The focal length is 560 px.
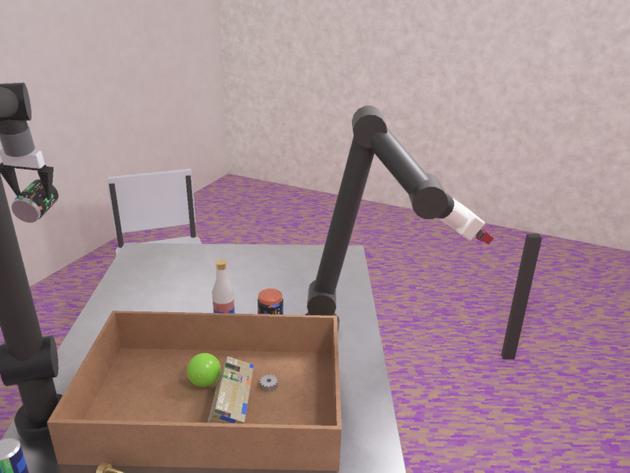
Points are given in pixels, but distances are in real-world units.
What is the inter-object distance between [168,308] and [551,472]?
1.698 metres

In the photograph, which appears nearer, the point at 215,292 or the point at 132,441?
the point at 132,441

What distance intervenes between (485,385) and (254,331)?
1.655 metres

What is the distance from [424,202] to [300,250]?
86.3 cm

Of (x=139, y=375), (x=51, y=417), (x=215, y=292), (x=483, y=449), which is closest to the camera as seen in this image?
(x=51, y=417)

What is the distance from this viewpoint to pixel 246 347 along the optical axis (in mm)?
1539

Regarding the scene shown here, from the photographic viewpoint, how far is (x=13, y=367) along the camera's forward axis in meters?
1.172

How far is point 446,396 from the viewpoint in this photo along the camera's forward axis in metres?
2.674

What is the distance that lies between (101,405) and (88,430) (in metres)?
0.204

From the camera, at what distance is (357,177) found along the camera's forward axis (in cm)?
140.2

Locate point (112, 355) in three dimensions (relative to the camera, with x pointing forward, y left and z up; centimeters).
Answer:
(148.1, 53.5, -31.4)

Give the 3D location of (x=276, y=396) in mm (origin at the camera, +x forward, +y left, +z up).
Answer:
(1391, 97, -395)

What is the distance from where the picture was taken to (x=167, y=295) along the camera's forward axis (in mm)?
1792

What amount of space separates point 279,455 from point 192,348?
18.64 inches

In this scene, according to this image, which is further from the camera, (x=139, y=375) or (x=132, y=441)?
(x=139, y=375)

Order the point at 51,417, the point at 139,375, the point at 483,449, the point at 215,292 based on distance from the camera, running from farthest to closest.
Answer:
the point at 483,449 > the point at 215,292 > the point at 139,375 > the point at 51,417

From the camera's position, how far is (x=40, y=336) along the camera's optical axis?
1.196 meters

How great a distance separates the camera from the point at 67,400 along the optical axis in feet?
3.987

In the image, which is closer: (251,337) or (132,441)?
(132,441)

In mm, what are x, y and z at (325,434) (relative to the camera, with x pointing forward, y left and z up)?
(1150, -22, -406)

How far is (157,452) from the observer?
1.179m

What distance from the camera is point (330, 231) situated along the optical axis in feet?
4.888

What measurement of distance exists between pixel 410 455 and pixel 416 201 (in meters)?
1.478
